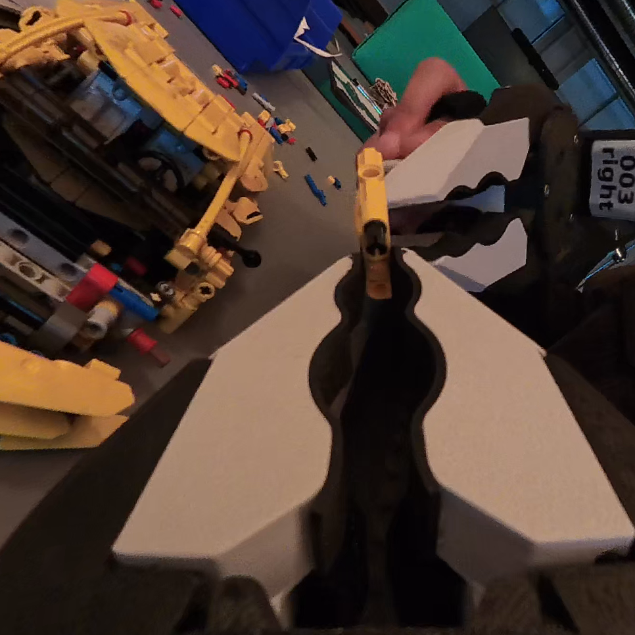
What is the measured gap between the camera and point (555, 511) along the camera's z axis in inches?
2.59

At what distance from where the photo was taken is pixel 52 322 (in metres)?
0.16

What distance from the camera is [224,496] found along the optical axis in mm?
74

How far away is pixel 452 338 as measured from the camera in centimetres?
9.8

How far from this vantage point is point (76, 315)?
6.51 inches

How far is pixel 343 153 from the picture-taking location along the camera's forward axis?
2.193 feet

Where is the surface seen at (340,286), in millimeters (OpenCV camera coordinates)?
(6, -7, 116)

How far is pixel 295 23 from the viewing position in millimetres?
497

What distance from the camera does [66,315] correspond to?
162mm

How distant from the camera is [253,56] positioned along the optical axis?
523mm
